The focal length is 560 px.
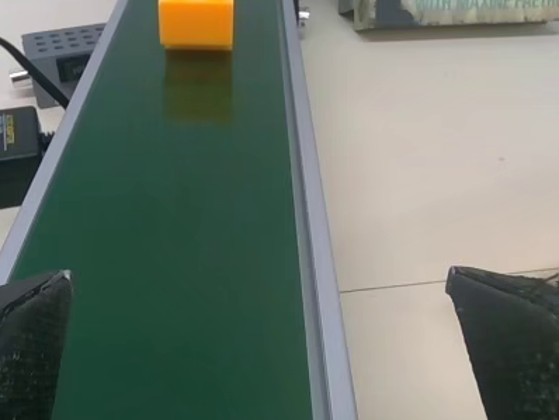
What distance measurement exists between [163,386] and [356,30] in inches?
15.31

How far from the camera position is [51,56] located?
0.34m

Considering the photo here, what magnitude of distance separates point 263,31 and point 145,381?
0.20 m

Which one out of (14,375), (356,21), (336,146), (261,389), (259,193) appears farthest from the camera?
(356,21)

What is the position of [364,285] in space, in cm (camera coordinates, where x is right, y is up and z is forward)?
(3.7, -3.4, 25.2)

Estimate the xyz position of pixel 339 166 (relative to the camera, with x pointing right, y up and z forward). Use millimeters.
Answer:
(33, 24, 319)

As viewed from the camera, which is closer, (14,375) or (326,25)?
(14,375)

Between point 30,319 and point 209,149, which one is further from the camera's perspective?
point 209,149

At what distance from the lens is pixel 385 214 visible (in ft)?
0.96

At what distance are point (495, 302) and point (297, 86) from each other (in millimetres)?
166

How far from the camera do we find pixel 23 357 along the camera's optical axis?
0.07 meters

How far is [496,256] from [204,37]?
0.17m

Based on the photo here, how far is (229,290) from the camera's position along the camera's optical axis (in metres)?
0.15

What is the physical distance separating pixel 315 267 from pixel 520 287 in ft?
0.25

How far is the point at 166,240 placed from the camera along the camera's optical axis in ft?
0.53

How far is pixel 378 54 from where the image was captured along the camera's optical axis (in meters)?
0.43

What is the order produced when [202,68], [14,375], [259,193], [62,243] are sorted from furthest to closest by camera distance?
[202,68] > [259,193] > [62,243] > [14,375]

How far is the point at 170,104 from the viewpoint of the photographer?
22.2 cm

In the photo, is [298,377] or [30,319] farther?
[298,377]

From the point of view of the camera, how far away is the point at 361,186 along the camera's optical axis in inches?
12.10

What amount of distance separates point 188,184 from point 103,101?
0.223 ft

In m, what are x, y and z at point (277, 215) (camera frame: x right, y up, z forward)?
(-0.001, -0.002, 0.174)

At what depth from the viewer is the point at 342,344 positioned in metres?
0.14
